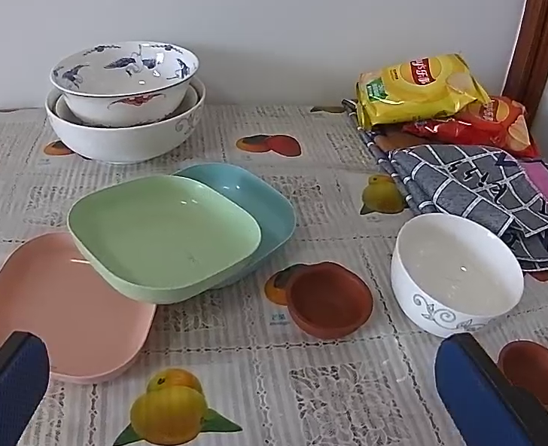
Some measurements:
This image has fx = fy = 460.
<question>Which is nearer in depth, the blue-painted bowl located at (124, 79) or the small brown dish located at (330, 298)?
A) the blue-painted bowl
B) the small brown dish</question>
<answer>B</answer>
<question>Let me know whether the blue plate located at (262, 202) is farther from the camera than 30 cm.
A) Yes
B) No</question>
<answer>A</answer>
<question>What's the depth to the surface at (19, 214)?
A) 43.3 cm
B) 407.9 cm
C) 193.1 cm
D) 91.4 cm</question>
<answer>A</answer>
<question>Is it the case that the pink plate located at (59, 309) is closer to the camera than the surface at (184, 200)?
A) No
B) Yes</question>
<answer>B</answer>
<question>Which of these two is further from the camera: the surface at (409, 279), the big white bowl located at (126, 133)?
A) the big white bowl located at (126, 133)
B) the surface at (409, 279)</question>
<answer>A</answer>
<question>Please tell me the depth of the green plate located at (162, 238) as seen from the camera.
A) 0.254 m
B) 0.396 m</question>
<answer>B</answer>
